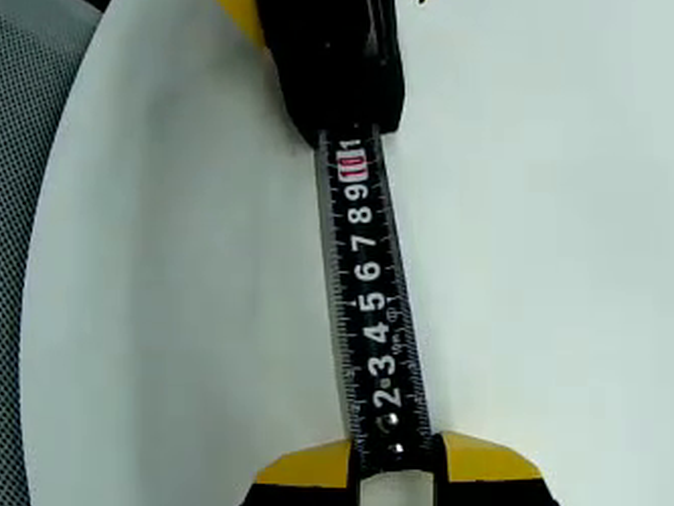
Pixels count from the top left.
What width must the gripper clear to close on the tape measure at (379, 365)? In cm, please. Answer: about 2.4 centimeters
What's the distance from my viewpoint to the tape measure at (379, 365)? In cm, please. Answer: about 12.3 centimeters
